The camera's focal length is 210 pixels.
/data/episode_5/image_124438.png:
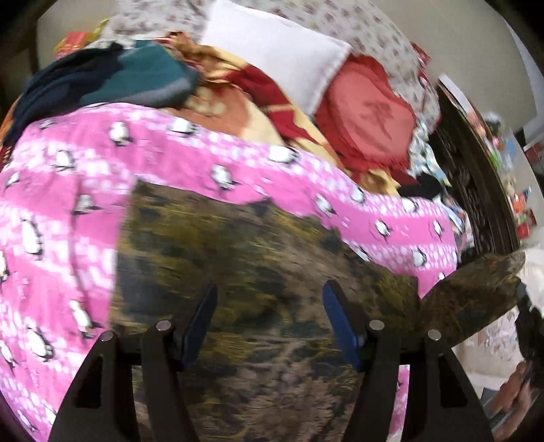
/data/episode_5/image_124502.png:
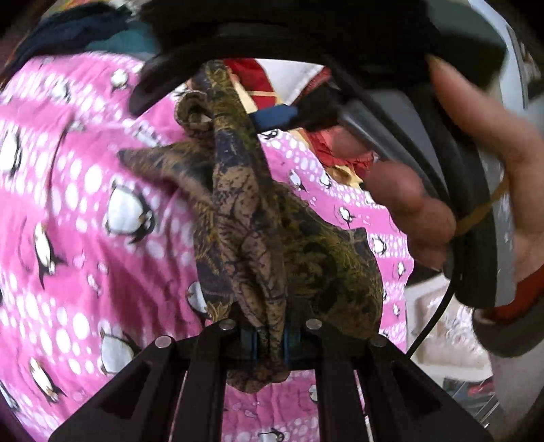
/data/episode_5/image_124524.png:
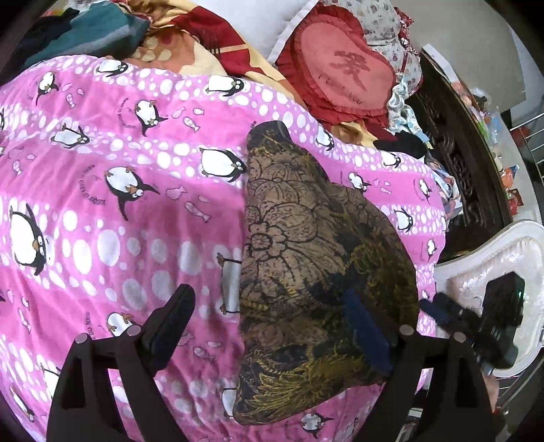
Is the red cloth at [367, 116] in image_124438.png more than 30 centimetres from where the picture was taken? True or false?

true

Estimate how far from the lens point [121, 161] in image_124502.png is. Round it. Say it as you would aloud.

fifteen centimetres

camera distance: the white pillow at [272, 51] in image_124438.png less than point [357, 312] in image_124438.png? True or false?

false

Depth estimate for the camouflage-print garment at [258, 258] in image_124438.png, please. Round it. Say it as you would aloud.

twenty-three centimetres

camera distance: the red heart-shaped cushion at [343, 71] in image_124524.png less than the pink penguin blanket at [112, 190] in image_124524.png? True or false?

false

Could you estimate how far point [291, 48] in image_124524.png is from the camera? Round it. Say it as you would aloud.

forty-one centimetres

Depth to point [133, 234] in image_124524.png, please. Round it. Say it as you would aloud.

twelve centimetres

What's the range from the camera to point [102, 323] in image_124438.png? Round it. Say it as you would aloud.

fifteen centimetres

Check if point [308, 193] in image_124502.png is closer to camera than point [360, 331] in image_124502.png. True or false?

false

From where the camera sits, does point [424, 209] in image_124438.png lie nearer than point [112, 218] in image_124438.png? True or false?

false

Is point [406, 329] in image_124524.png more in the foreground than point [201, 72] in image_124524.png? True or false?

true

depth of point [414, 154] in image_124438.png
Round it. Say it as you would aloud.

fifty-five centimetres

